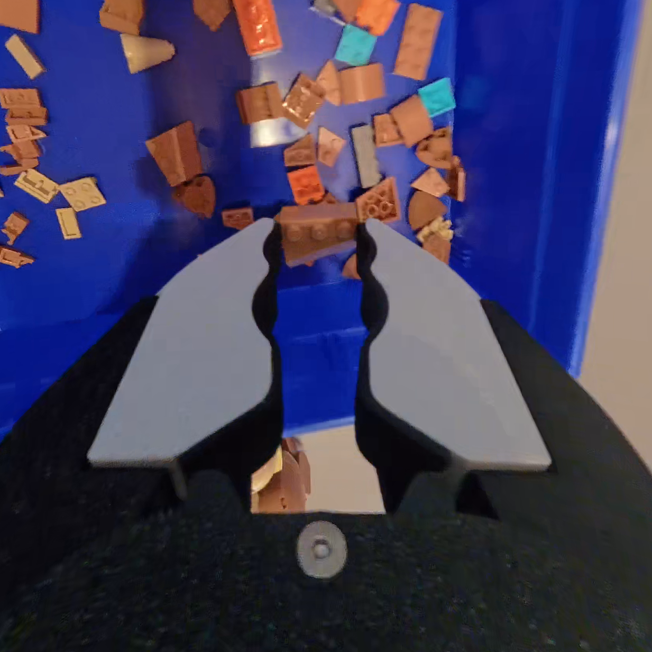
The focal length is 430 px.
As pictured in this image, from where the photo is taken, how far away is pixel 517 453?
0.069m

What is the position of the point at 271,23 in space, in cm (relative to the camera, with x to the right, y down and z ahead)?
(-2.5, -13.9, 17.3)

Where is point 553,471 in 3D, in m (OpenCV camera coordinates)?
(0.033, 0.020, 0.067)

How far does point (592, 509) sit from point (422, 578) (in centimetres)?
2.8

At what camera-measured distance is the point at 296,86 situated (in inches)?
7.47

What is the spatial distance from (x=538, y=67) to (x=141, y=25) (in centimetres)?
17.1

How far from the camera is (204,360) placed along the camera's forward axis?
8.0 cm

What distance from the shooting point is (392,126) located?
0.211 metres

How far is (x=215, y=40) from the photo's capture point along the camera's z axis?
0.593ft

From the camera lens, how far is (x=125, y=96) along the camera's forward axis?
7.36 inches

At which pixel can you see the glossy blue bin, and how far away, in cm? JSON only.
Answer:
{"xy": [604, 77], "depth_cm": 12.8}

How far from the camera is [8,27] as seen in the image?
0.166 m

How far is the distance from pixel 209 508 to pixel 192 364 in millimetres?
27

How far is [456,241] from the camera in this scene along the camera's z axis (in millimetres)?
246

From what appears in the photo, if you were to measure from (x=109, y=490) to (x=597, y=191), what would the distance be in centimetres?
16.4
